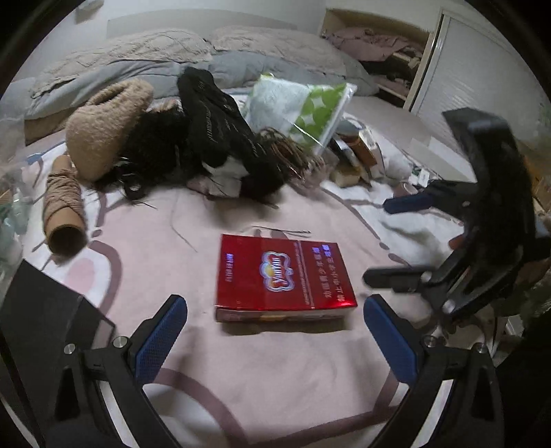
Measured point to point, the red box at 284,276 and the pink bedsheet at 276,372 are 64 millimeters apart.
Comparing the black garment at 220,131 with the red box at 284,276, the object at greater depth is the black garment.
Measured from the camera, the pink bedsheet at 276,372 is 113 millimeters away.
